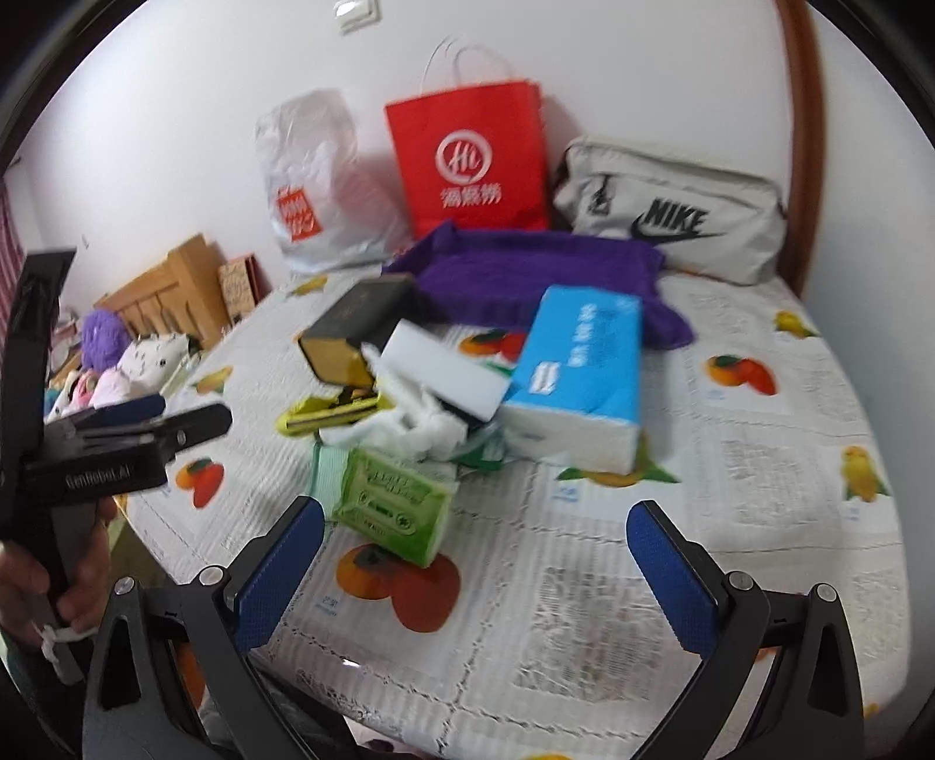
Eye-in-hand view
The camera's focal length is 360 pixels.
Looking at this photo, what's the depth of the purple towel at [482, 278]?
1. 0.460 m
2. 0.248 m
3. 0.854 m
1
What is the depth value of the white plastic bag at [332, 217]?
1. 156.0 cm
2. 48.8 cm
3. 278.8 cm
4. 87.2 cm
2
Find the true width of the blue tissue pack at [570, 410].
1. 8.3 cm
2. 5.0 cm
1
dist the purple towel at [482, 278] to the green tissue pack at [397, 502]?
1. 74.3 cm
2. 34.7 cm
2
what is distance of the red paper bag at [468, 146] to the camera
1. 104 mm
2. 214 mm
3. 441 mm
3
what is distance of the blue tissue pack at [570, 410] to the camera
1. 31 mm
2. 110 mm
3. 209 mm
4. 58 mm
3
